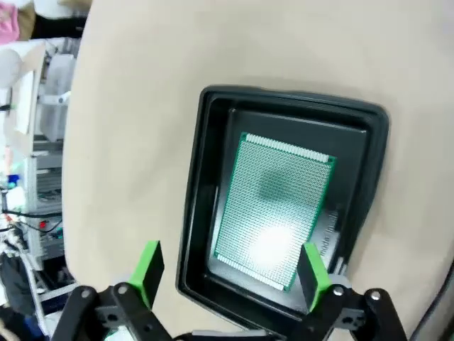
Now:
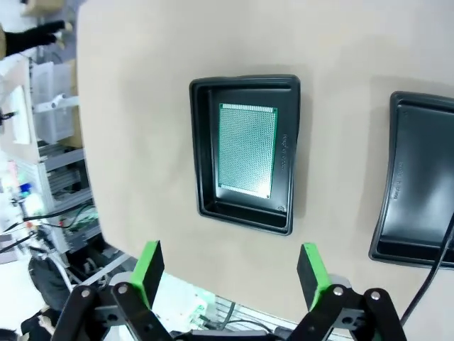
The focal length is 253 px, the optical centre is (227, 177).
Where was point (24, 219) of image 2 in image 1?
[3, 211]
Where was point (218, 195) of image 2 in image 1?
[210, 268]
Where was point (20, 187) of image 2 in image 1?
[9, 176]
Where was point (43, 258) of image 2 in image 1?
[15, 255]
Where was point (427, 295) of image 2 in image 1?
out of view
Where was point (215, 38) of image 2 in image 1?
[255, 35]
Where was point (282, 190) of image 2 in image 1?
hidden
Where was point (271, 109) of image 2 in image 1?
[324, 158]
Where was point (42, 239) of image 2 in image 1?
[18, 236]
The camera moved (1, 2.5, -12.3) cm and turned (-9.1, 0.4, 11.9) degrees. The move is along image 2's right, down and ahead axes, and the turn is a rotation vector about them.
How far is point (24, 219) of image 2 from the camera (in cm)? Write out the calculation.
Same point in image 1: (3, 211)
Lens distortion: too large to triangulate
Estimated depth ≈ 113.9 cm
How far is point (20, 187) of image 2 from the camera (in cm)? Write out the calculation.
Same point in image 1: (9, 176)
Lens distortion: too large to triangulate
Estimated depth ≈ 127.2 cm
